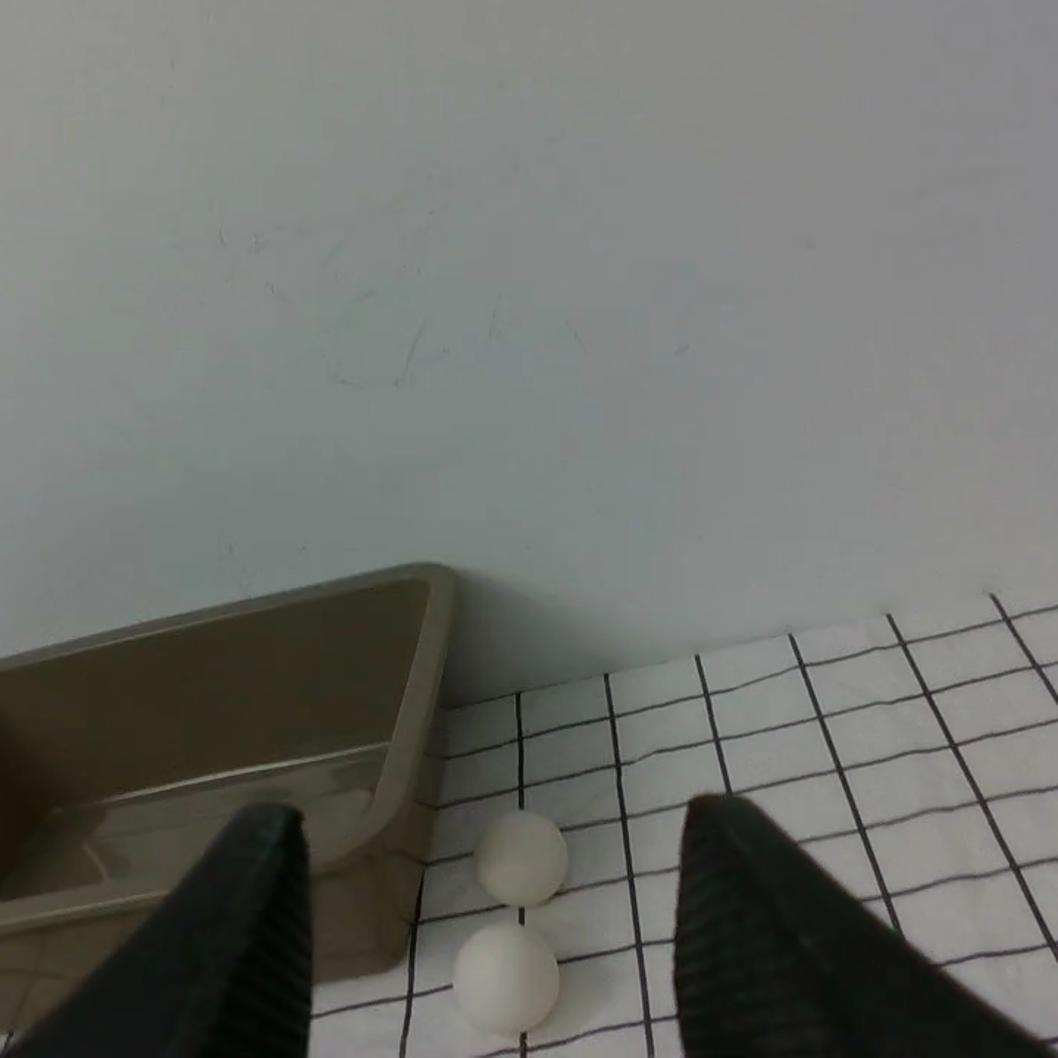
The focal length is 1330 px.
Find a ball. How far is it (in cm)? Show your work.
Location: (504, 960)
Endpoints: (454, 980), (559, 980)
Apparent size = 559 - 454 = 105 px
Physical size ≈ 3.9 cm
Distance from the camera = focal length · physical size / apparent size = 1330 · 3.9 / 105 = 49.4 cm
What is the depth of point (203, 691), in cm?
70.8
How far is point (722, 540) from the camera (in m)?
0.653
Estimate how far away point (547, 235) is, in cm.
58.7
